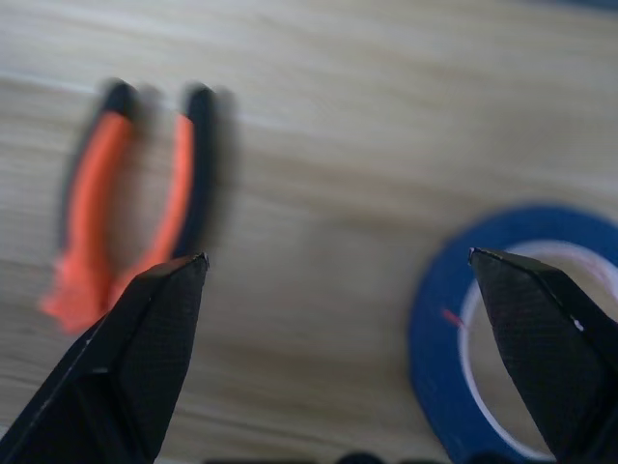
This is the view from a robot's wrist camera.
Operator: The point at (312, 152) or the point at (570, 422), farther from camera?
Robot: Probably the point at (312, 152).
Operator: Check: the point at (403, 384) nearer than 11 cm to camera?
Robot: no
Operator: Tell me the distance between the point at (129, 166) and the point at (373, 188).
Robot: Approximately 10.0 cm.
Operator: depth from camera for the point at (129, 166)
Robot: The camera is 15.4 cm from the point at (129, 166).
Operator: Find the depth of the point at (373, 188).
Robot: The point at (373, 188) sits about 16.0 cm away.
Operator: Is the point at (92, 218) at less than 7.6 cm from the camera?
Robot: no
